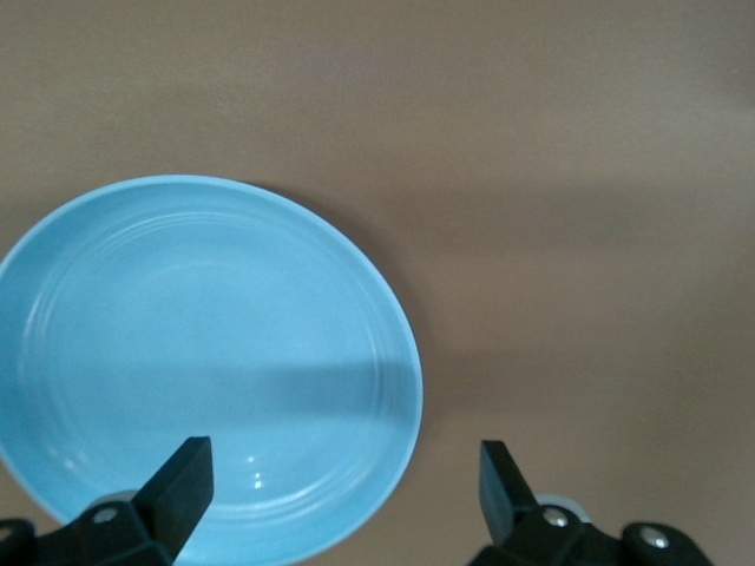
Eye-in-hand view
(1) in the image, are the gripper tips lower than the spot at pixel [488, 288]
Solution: Yep.
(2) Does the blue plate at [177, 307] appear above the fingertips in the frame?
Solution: Yep.
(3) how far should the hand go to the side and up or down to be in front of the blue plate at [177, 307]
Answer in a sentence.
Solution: In the plane normal to the approach direction, the tool must move to align with the blue plate at [177, 307] by 8.4 centimetres left and 4.3 centimetres up.
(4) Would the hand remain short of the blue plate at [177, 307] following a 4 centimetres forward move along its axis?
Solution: Yep.
